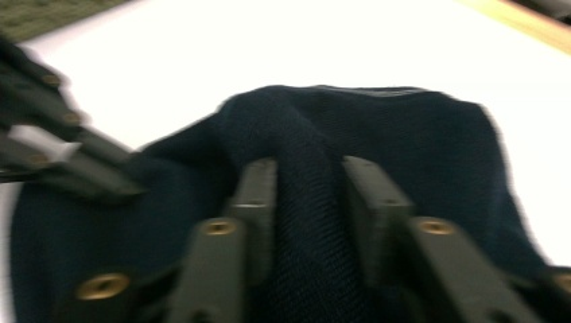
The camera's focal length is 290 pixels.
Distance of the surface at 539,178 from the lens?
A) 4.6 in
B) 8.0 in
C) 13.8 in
B
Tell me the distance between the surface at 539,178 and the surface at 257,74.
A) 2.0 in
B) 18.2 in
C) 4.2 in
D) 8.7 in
D
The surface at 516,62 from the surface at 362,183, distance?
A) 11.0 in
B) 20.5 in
A
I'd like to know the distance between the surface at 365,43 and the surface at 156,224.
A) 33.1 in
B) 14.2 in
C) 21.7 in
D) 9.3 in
D
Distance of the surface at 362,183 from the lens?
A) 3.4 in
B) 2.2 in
A
